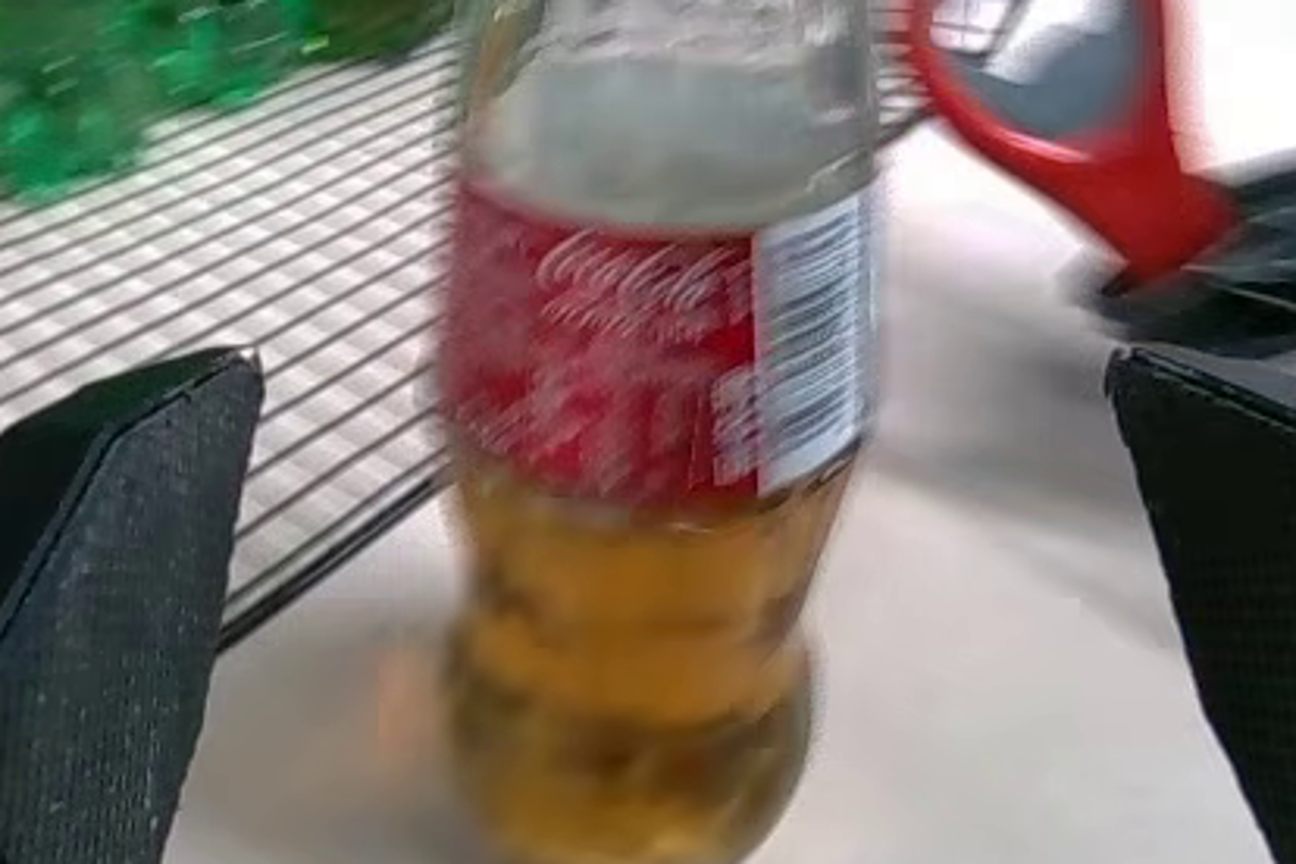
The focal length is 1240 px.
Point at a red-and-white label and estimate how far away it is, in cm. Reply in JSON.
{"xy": [630, 367], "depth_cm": 13.5}
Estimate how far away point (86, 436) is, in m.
0.076
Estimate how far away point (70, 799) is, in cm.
6.6
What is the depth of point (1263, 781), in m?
0.081
